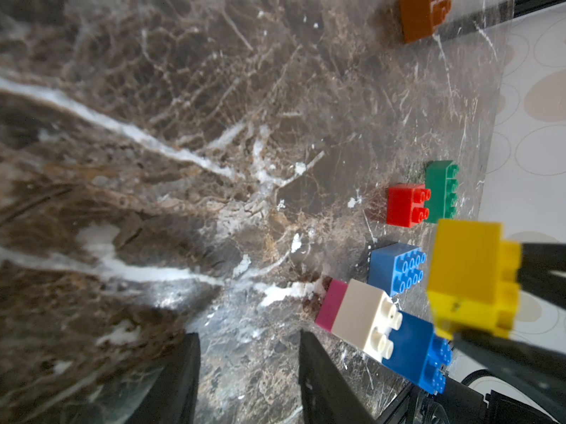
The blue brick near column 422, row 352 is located 106mm from the end effector's fingertips.
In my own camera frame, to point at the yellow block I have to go up.
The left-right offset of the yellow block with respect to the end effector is 77mm to the right.
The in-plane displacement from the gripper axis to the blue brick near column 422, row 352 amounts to 97mm to the right and 36mm down.
